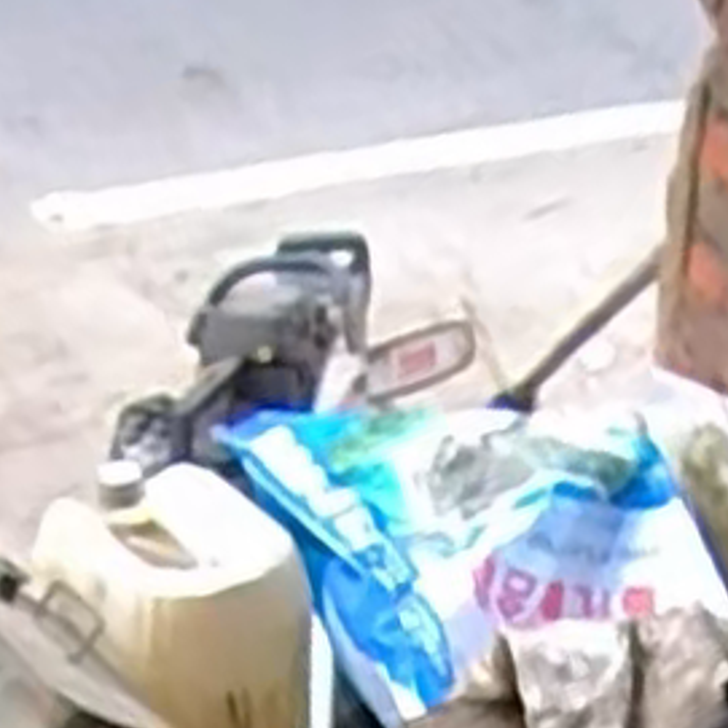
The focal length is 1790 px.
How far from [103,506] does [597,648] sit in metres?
1.136

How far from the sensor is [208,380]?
2097 mm

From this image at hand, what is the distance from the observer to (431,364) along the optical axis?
2451 mm

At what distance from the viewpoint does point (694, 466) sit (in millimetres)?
1834

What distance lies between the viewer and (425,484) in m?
1.811

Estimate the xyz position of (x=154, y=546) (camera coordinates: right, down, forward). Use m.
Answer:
(-0.221, 0.192, 1.884)

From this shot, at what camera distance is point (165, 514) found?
1905mm

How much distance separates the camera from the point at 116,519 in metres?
1.891

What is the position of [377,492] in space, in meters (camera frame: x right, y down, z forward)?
(0.014, 0.132, 1.835)

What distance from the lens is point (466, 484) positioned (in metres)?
1.776

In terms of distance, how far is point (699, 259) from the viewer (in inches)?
71.64

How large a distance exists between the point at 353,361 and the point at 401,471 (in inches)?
16.57

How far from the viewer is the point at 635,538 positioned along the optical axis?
1.769 metres

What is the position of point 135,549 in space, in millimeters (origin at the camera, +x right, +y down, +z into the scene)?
(-241, 196, 1889)
